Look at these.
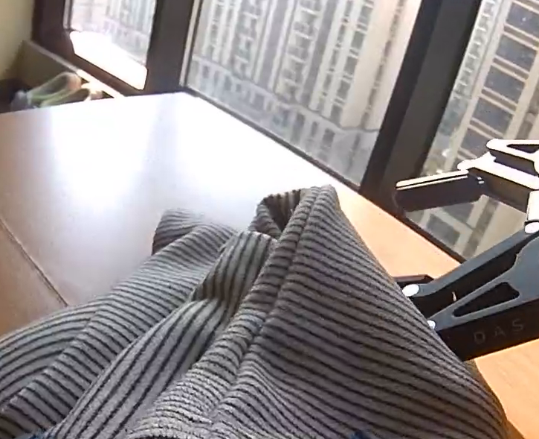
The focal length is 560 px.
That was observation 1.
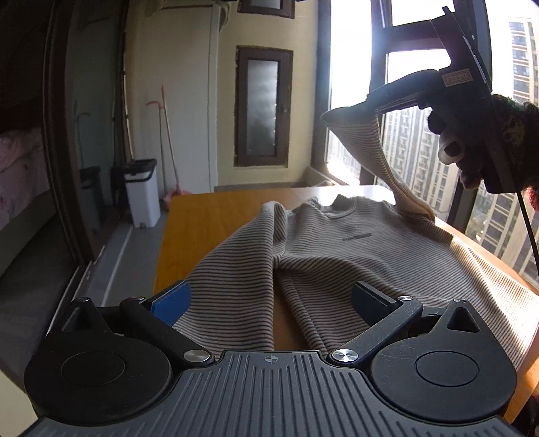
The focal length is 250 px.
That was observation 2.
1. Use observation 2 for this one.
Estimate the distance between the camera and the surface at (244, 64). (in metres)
About 1.68 m
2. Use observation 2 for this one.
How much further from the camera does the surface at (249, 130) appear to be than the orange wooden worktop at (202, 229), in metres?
About 1.57 m
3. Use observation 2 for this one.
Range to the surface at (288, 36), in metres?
About 1.64 m
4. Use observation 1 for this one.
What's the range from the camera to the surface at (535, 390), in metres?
About 0.30 m
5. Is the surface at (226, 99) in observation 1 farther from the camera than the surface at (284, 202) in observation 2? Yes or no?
Yes
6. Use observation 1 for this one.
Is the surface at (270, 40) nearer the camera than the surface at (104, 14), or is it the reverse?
The surface at (270, 40)
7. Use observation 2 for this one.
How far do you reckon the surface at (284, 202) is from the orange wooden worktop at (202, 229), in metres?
About 0.19 m
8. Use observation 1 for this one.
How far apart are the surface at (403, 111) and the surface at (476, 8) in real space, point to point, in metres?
About 0.24 m
